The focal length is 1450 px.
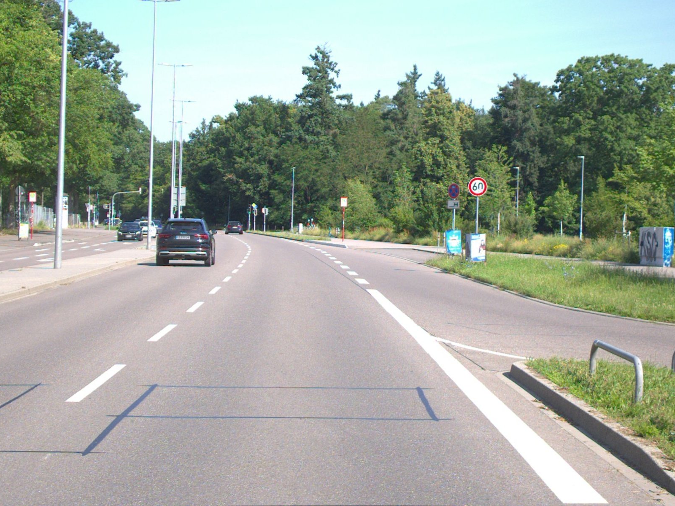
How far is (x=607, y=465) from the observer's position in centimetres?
934

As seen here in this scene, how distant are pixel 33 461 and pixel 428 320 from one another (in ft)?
45.8

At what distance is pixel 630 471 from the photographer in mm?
9079

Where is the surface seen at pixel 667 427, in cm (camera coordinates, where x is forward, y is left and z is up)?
(1024, -233, -123)

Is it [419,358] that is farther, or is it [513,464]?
[419,358]

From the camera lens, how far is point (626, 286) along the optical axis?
3214 centimetres

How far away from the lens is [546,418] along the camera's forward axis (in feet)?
37.8

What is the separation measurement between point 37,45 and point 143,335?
60433mm

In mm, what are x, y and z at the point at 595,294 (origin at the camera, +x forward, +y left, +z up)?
(29206, -5205, -832)

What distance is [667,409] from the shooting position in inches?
446

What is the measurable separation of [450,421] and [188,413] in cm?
209

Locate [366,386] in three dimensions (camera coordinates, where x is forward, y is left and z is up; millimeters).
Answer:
(13455, -273, -1237)

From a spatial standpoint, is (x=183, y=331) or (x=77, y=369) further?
(x=183, y=331)

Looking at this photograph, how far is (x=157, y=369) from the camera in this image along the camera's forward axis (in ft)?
48.1

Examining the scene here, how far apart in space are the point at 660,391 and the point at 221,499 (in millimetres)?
5013

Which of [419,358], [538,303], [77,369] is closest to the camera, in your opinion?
[77,369]

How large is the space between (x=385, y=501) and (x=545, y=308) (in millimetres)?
19824

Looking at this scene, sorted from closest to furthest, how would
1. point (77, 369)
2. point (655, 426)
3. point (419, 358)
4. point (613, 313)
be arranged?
point (655, 426), point (77, 369), point (419, 358), point (613, 313)

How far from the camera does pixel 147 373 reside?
14.3 metres

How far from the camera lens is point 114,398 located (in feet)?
40.9

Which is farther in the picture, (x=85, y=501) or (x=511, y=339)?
(x=511, y=339)

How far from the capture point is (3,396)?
12.3 m

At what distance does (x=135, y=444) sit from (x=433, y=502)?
2.71 m
